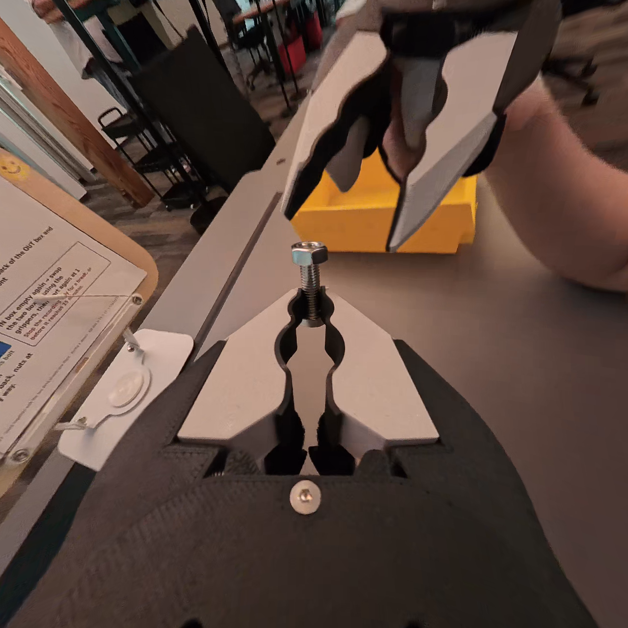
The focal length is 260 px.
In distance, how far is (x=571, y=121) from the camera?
1550mm

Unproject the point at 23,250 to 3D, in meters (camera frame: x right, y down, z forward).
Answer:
(-0.318, -0.069, 0.288)

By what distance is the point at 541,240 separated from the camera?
0.974 ft

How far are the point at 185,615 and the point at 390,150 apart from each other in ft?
0.756

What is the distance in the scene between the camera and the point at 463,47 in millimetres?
115

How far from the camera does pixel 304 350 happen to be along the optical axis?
15.74 inches

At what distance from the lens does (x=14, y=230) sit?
285 mm

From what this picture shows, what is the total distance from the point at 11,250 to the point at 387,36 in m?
0.396

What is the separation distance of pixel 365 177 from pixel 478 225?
247 millimetres

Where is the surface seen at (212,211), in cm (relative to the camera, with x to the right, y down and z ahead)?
(-77.8, -78.6, 201.3)

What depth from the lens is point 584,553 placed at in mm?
217

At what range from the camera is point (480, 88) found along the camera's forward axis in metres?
0.107

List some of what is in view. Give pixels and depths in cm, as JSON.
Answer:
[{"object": "yellow bin", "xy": [357, 231], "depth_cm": 43.3}, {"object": "silver bolt", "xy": [308, 285], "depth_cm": 13.0}, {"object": "white-based stand", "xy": [167, 352], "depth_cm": 47.2}, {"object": "silver hex nut", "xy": [309, 255], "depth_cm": 12.0}, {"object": "grey table", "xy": [476, 374], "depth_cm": 31.5}]

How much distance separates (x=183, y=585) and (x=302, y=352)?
0.359 m

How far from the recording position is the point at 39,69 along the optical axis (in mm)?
1900

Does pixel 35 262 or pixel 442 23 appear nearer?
pixel 442 23

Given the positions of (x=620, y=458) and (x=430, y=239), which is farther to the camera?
(x=430, y=239)

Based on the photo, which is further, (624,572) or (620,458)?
(620,458)
